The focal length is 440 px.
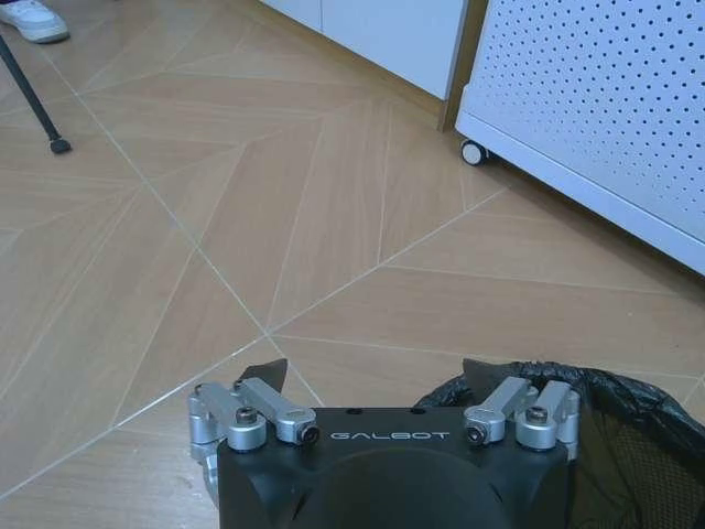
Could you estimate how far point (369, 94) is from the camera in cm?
100.3

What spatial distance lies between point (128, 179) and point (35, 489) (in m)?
0.515

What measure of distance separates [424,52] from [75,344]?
75.1 cm

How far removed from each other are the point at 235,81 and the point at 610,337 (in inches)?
36.84

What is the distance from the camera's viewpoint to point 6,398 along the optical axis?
49.8cm

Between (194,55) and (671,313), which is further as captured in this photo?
(194,55)

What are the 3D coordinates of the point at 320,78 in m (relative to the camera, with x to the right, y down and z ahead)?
(-0.081, -0.456, 1.041)

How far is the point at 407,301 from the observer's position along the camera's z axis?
0.618 metres

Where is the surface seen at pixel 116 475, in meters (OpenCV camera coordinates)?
(-0.249, 0.218, 0.449)

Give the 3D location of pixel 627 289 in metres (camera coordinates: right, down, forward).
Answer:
(0.413, 0.032, 0.646)

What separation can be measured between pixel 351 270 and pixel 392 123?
0.428 metres

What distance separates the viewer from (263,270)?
0.645 metres

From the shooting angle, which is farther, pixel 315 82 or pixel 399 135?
pixel 315 82

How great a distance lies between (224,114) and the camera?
3.032ft

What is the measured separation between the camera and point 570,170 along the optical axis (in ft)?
2.198

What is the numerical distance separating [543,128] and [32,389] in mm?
785

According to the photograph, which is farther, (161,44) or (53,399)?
(161,44)

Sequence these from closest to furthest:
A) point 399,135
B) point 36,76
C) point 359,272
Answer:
point 359,272, point 399,135, point 36,76

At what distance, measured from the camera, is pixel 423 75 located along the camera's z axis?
33.16 inches

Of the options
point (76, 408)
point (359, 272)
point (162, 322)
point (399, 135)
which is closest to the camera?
point (76, 408)

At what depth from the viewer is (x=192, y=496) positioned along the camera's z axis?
44.0 centimetres

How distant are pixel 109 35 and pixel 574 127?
1213mm

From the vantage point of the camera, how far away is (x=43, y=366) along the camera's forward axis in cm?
52.6
